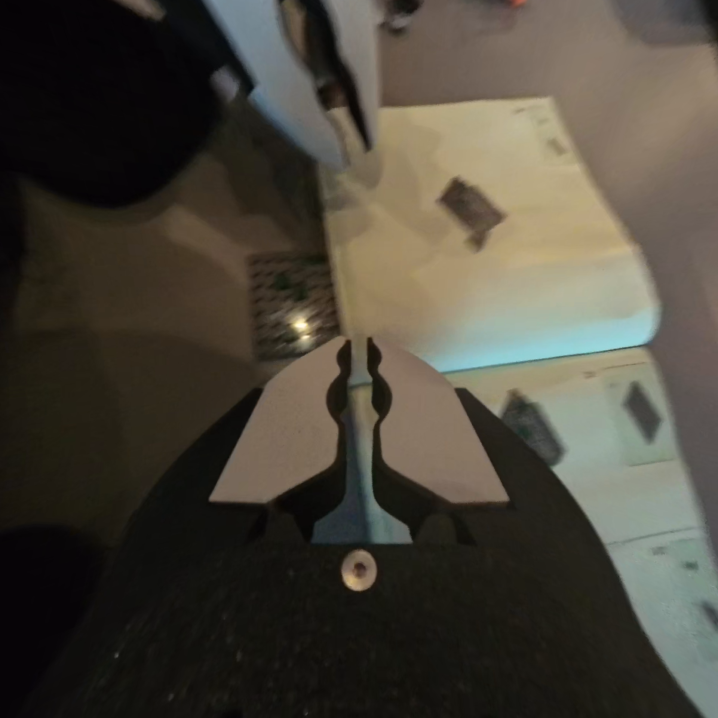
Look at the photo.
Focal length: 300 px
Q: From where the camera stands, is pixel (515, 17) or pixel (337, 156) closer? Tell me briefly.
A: pixel (337, 156)
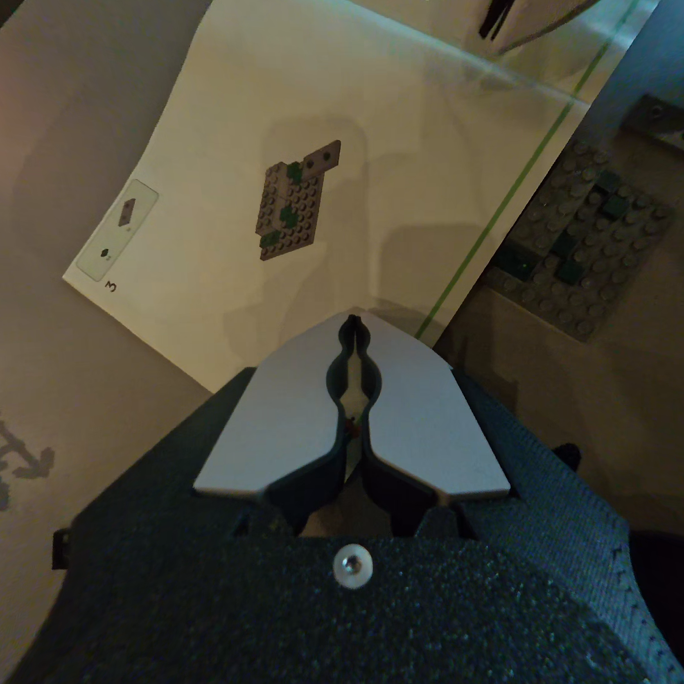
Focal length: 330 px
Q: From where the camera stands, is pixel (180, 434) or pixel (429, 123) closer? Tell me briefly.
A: pixel (180, 434)
